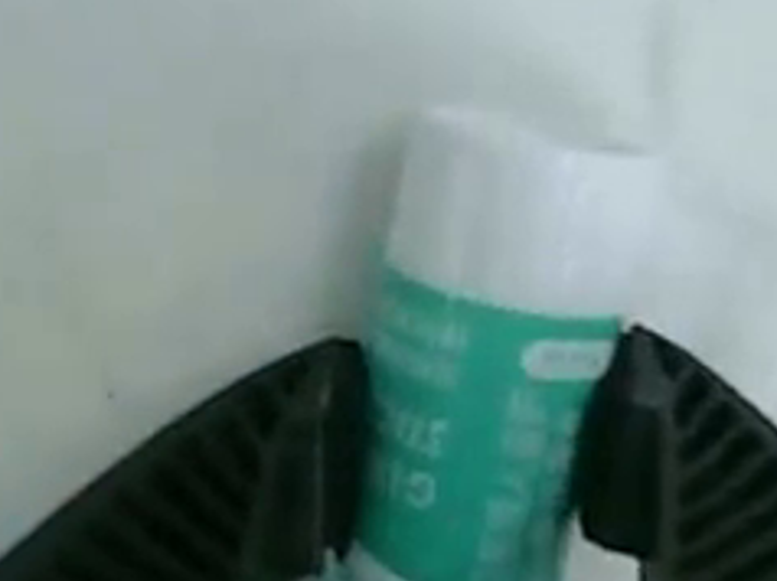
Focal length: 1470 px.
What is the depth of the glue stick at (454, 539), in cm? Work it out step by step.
True size ≈ 1.9 cm
Edge pixels: (359, 517), (563, 565)
Apparent size = √((563 - 359)² + (565 - 517)²) = 210 px
Depth = focal length · true size / apparent size = 1470 · 1.9 / 210 = 13.3 cm
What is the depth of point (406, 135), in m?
0.144
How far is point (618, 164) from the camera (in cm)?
12.7
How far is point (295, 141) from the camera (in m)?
0.145
